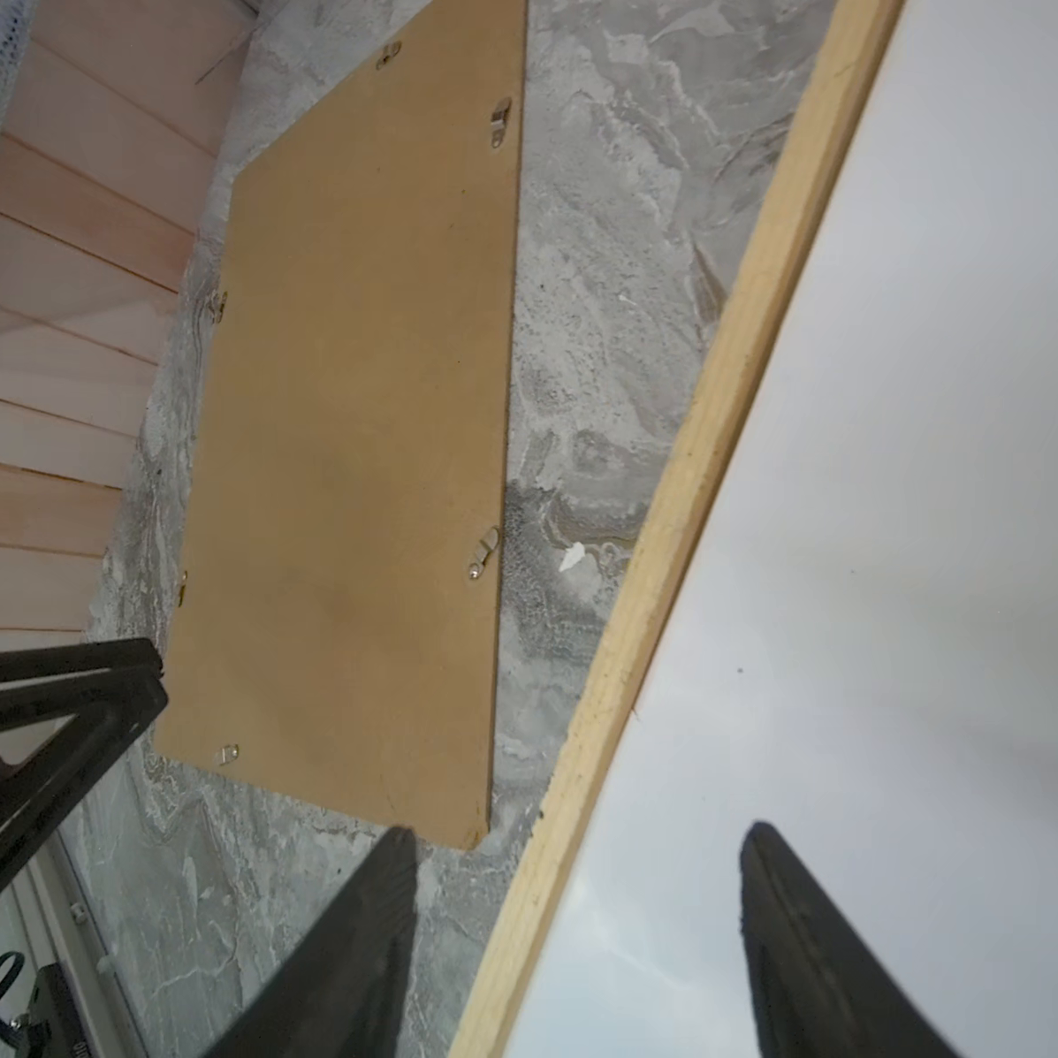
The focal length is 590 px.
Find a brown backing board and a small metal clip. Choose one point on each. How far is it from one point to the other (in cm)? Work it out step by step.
Brown backing board: pixel (337, 620), depth ≈ 29.9 cm
Small metal clip: pixel (490, 539), depth ≈ 24.5 cm
Gap in the image plane ≈ 9.4 cm
Depth gap = 29.9 - 24.5 = 5.4 cm
Straight-line distance = √(gap in the image plane² + depth gap²) = √(9.4² + 5.4²) = 10.8 cm
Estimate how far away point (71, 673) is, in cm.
22.8
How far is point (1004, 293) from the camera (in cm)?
15.3
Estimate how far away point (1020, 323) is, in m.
0.150
